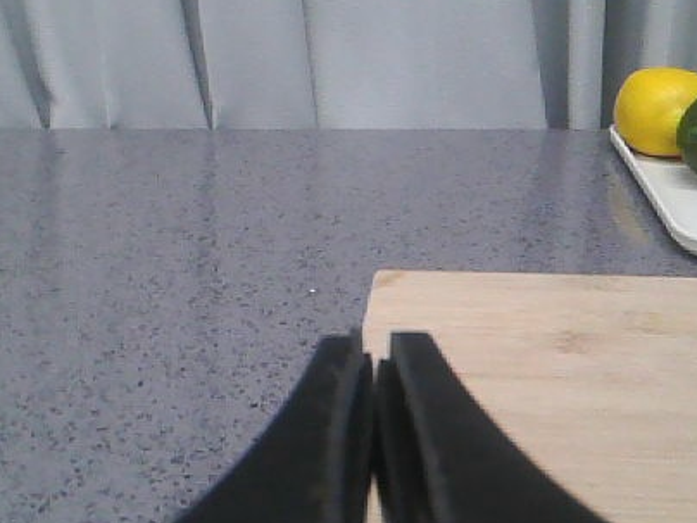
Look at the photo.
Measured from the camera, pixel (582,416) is 28.1 centimeters away.
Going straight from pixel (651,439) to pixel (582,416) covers 2.2 centimeters.
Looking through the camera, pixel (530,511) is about 7.5 centimeters away.
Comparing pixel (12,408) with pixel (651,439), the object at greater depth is pixel (12,408).
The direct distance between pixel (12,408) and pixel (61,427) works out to 2.6 centimeters.
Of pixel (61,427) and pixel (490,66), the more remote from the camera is pixel (490,66).
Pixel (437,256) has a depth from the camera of 44.7 centimeters.
